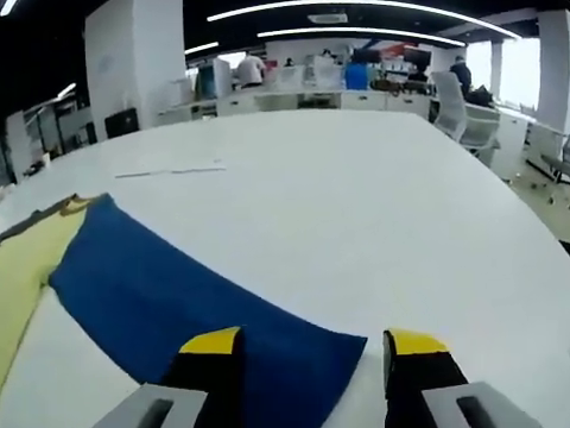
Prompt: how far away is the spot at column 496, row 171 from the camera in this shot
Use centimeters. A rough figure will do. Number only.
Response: 182

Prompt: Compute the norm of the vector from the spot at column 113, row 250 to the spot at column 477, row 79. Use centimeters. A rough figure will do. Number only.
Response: 588

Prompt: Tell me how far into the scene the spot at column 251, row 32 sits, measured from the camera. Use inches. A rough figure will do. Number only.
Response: 204

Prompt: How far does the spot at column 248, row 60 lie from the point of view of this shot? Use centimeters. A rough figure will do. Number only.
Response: 295

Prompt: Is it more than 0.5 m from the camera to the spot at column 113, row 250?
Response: no

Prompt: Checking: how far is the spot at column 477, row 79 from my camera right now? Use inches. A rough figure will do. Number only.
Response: 135

